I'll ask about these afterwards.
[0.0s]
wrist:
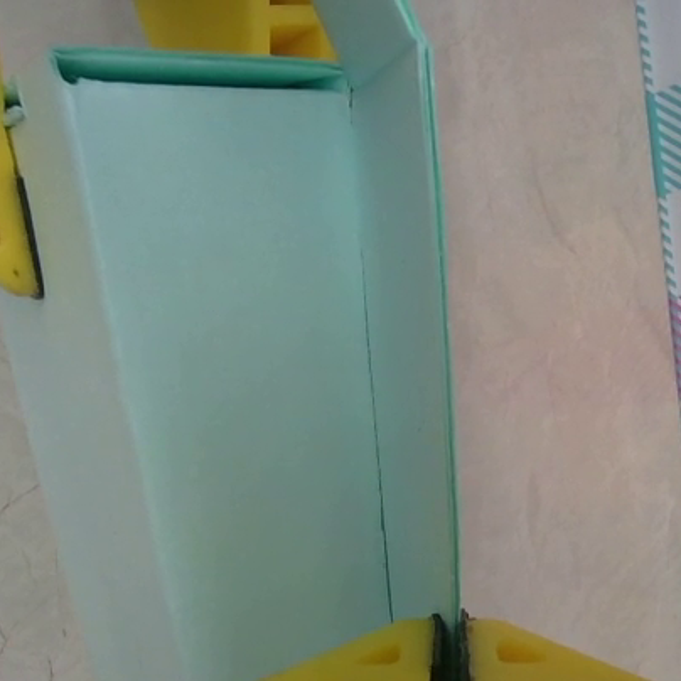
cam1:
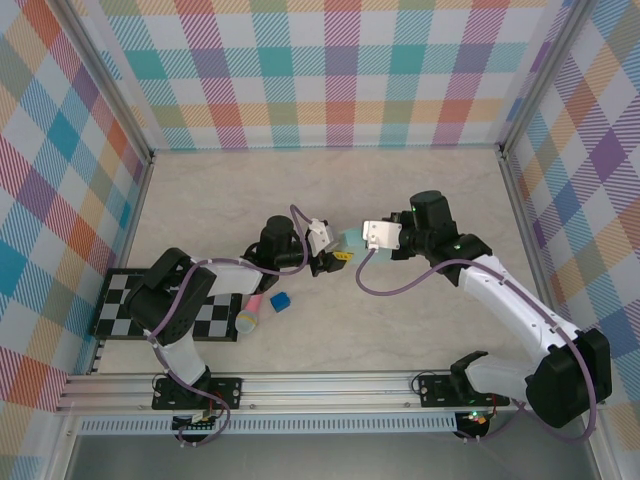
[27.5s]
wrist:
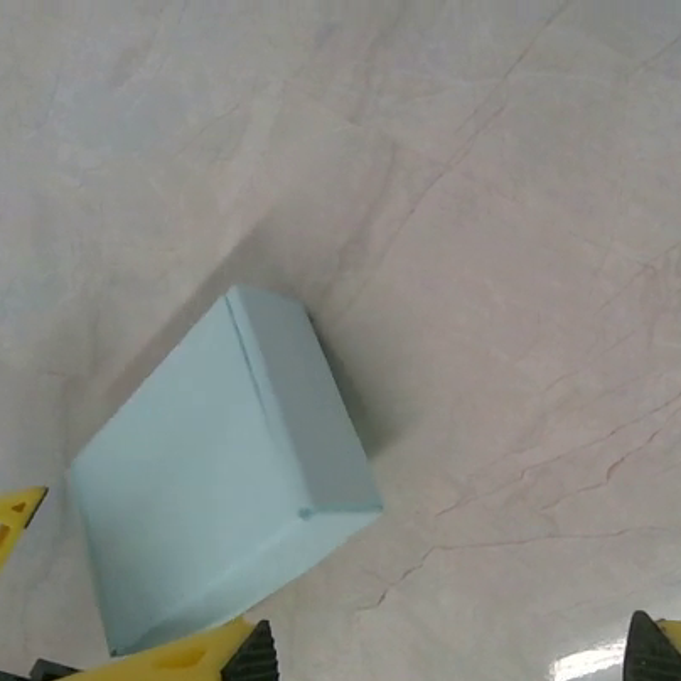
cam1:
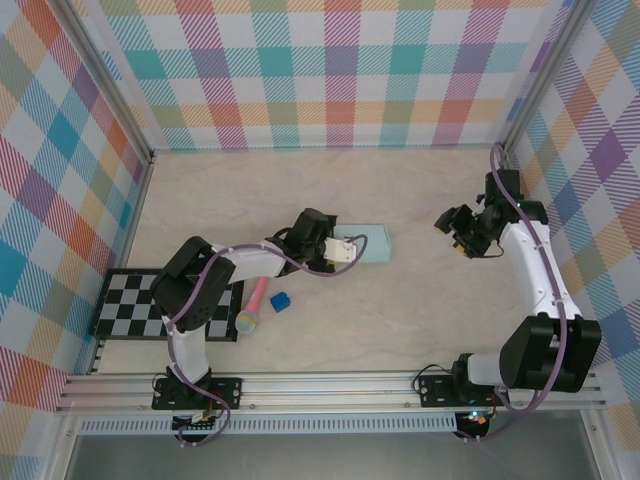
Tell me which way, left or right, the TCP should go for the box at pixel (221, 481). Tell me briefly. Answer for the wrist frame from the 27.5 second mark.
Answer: That's left.
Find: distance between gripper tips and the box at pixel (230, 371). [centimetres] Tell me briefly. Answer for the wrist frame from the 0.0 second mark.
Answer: Around 5.0cm, I'd say.
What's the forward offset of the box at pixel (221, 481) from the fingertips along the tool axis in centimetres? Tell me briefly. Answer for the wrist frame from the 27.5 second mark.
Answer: It's 15.8cm.
